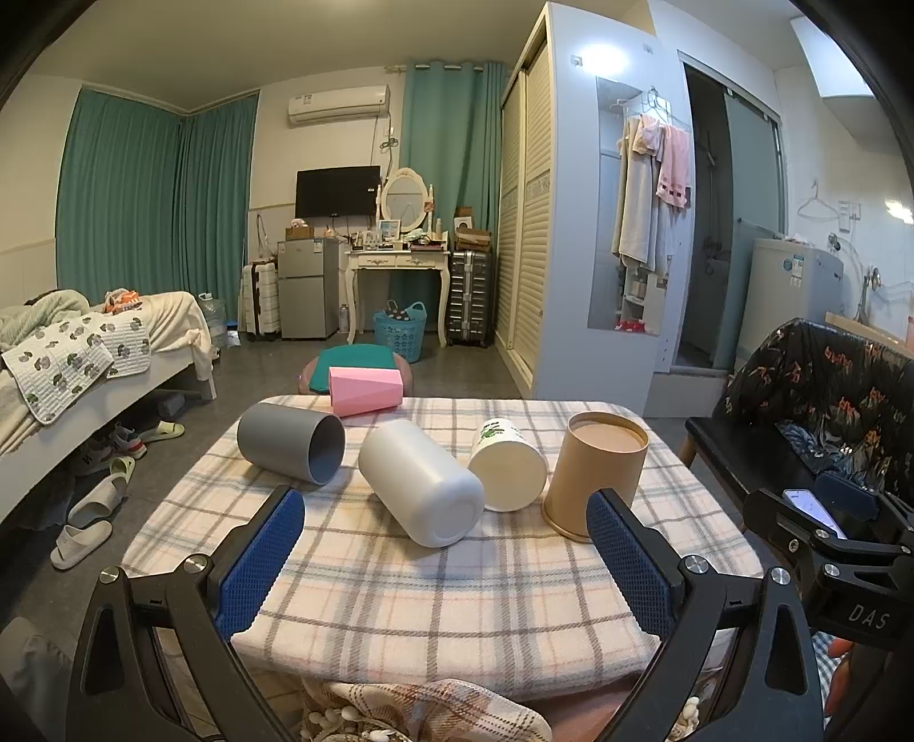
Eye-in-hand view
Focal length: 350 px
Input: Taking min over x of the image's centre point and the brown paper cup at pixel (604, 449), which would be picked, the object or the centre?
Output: The centre
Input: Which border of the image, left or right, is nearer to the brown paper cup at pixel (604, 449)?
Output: Right
